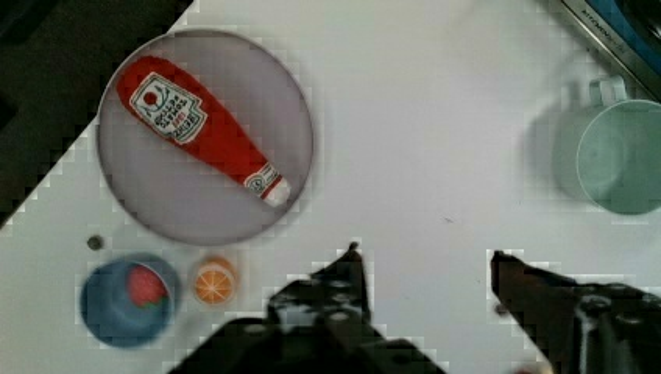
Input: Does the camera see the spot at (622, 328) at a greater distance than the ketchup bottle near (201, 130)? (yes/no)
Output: no
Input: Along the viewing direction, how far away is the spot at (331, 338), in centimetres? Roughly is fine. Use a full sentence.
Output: The distance between the lens and the spot at (331, 338) is 10 cm.
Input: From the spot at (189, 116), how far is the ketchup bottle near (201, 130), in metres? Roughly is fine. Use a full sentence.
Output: A string stretched from the spot at (189, 116) to the ketchup bottle near (201, 130) would measure 0.02 m.
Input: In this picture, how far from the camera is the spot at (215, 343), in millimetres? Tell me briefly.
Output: The spot at (215, 343) is at a depth of 98 mm.
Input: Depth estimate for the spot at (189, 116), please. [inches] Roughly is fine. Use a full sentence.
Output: From the lens, the spot at (189, 116) is about 20 in away.
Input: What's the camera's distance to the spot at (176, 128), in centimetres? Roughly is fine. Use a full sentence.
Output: Relative to the camera, the spot at (176, 128) sits at a depth of 51 cm.
